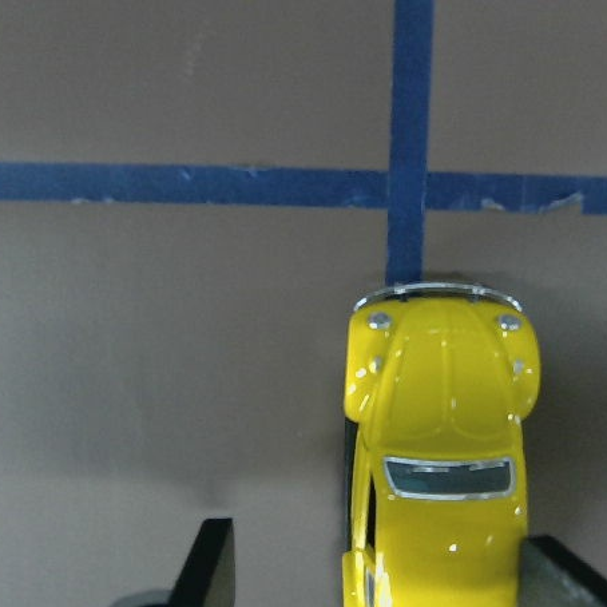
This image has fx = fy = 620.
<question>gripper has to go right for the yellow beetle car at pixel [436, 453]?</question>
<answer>Yes.</answer>
